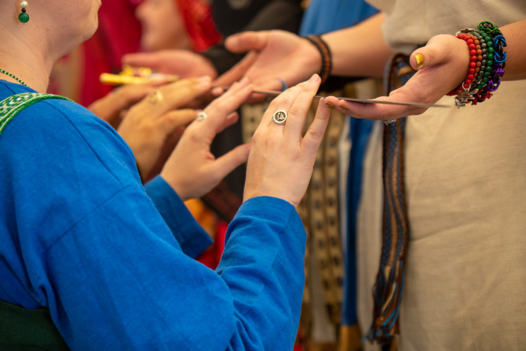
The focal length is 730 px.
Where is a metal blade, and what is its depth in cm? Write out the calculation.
Location: (357, 99)
Endpoints: (253, 91), (448, 106)
Apparent size = sqrt((448 - 253)**2 + (106 - 91)**2) = 196 px
Actual size ~ 21.9 cm
Depth = focal length * actual size / apparent size = 730 * 21.9 / 196 = 81.6 cm
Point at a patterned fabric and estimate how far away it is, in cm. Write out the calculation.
Location: (392, 218)
Endpoints: (386, 343), (400, 54)
Apparent size = sqrt((400 - 386)**2 + (343 - 54)**2) = 289 px
Actual size ~ 39.9 cm
Depth = focal length * actual size / apparent size = 730 * 39.9 / 289 = 100.8 cm
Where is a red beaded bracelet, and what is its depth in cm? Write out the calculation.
Location: (472, 62)
Endpoints: (465, 90), (474, 36)
Apparent size = sqrt((474 - 465)**2 + (90 - 36)**2) = 55 px
Actual size ~ 6.2 cm
Depth = focal length * actual size / apparent size = 730 * 6.2 / 55 = 82.3 cm
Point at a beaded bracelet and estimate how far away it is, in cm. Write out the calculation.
Location: (481, 63)
Endpoints: (472, 104), (490, 22)
Apparent size = sqrt((490 - 472)**2 + (104 - 22)**2) = 84 px
Actual size ~ 9.4 cm
Depth = focal length * actual size / apparent size = 730 * 9.4 / 84 = 81.7 cm
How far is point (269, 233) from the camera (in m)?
0.80
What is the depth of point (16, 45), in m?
0.81
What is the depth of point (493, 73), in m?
0.83
